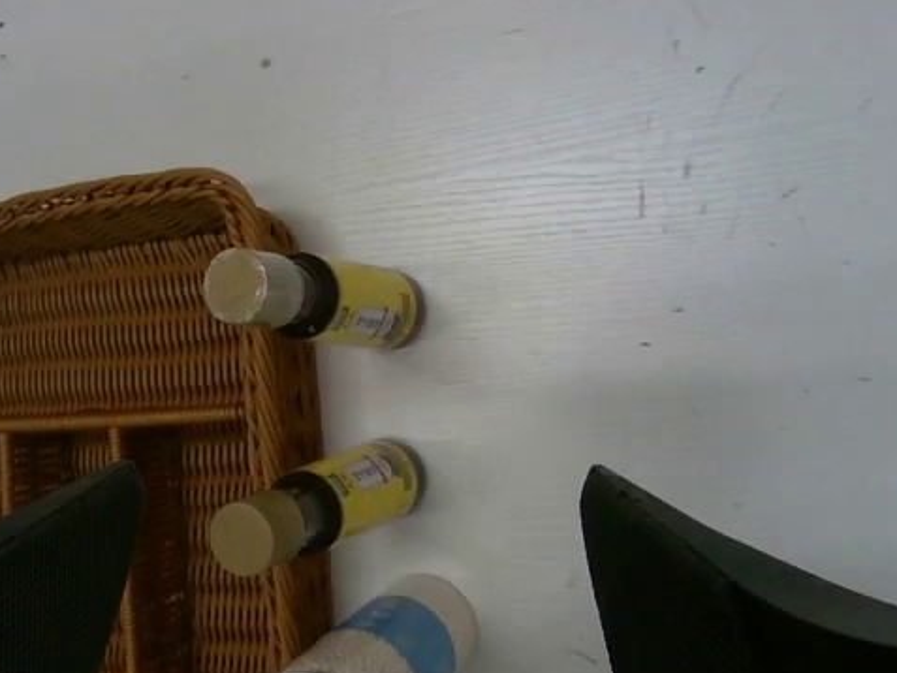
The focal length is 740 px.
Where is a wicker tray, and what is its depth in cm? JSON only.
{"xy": [46, 343], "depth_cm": 48.6}
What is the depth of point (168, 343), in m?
0.449
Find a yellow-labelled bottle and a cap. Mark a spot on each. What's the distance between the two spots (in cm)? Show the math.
Yellow-labelled bottle: at (363, 487), depth ≈ 33.4 cm
Cap: at (260, 531), depth ≈ 26.6 cm
Gap across the image ≈ 3.6 cm
Depth gap = 33.4 - 26.6 = 6.8 cm
Distance = √(gap across the image² + depth gap²) = √(3.6² + 6.8²) = 7.7 cm
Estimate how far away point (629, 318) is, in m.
0.358
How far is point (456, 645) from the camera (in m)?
0.362
